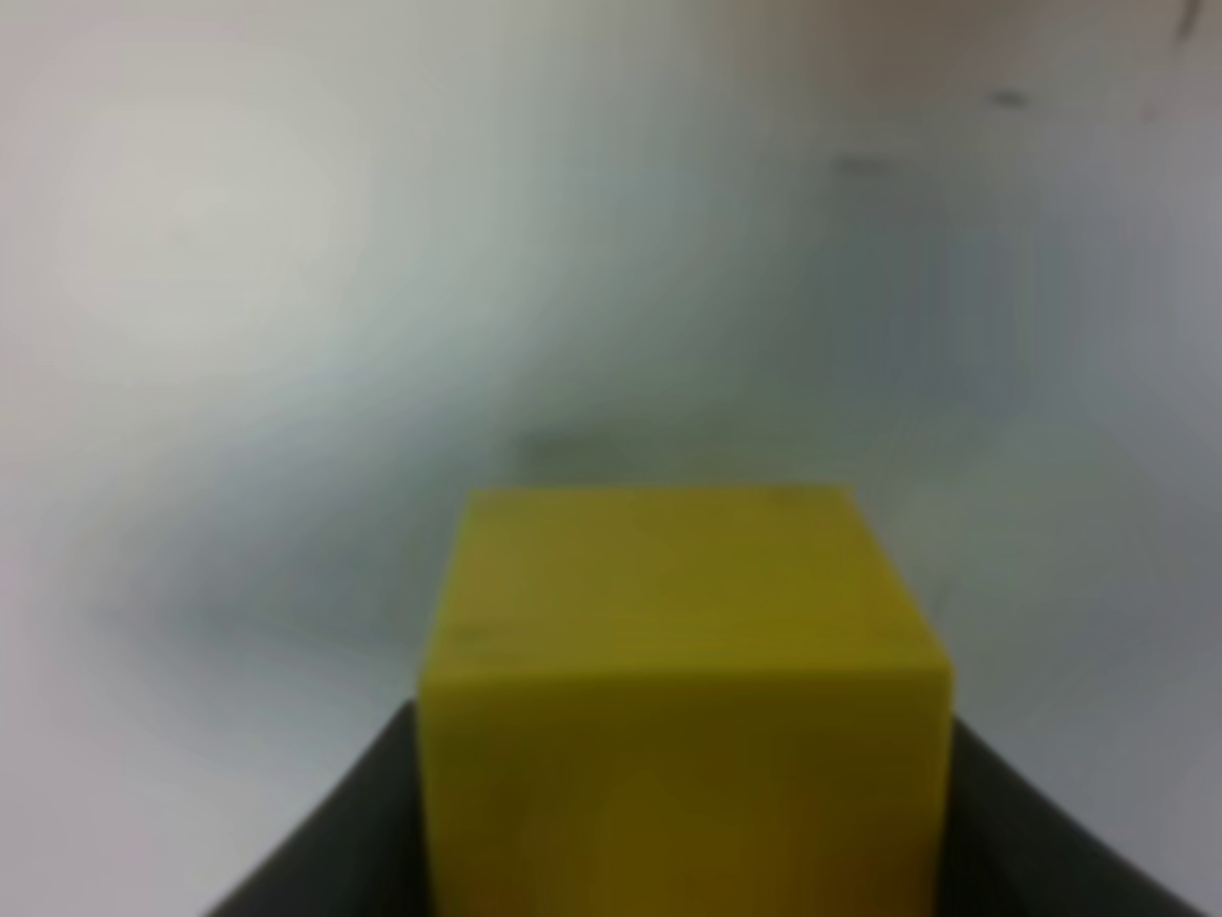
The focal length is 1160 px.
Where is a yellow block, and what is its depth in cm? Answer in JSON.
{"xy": [684, 688], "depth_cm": 9.3}
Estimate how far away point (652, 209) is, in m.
0.140
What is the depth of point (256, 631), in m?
0.153
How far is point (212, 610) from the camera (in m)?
0.152
